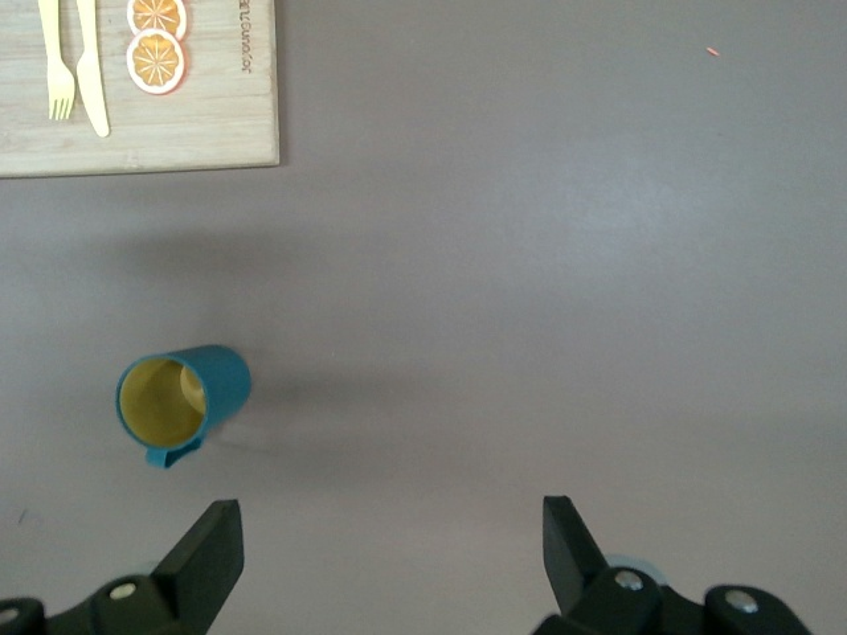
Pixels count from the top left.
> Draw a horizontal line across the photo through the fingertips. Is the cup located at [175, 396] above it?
Yes
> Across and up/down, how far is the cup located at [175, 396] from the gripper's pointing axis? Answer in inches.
Left 9.2 inches and down 2.1 inches
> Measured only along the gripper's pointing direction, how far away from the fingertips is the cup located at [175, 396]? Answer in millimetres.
334 millimetres
